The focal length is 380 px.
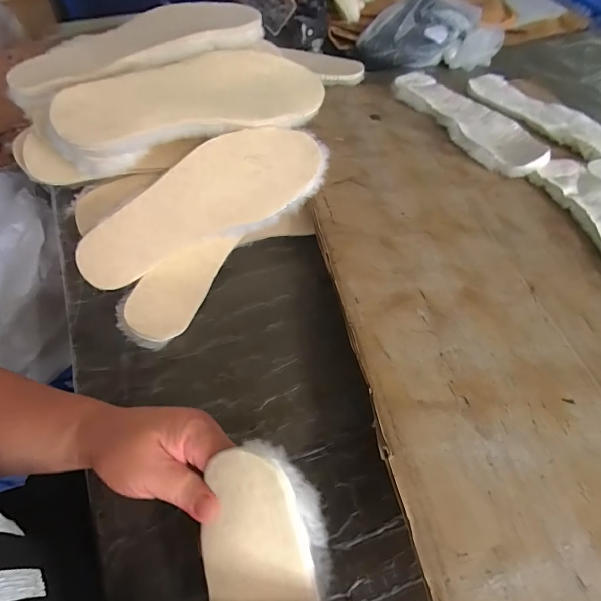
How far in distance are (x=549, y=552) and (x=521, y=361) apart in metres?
0.141

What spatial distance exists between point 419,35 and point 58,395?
0.749 meters

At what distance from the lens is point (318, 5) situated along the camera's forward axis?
64.3 cm

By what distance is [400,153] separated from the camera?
1.725ft

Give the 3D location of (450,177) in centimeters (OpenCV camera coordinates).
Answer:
(19.2, -15.8, 49.2)

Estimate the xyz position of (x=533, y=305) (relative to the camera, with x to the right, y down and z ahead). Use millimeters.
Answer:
(225, 5, 370)

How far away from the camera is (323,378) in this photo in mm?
387

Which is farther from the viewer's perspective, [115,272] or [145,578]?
[115,272]

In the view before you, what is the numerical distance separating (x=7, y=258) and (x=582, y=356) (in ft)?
2.079

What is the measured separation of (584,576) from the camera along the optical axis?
0.754 ft

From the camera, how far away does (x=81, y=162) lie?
15.01 inches

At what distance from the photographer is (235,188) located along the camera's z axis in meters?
0.401

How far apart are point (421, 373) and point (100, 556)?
0.292 meters

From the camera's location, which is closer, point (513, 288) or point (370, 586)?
point (370, 586)

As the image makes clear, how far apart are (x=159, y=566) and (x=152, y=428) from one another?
121mm

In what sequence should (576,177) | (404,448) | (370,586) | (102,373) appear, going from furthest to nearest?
(576,177) → (102,373) → (370,586) → (404,448)

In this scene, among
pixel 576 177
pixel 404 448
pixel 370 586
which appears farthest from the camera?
pixel 576 177

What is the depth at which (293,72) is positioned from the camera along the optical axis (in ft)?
1.443

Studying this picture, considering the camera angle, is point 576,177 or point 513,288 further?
point 576,177

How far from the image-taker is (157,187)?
398mm

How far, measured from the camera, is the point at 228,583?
24.0cm

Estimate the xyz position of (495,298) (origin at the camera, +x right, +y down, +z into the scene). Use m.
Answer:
(0.189, -0.002, 0.373)

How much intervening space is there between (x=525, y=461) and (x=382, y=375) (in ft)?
0.375
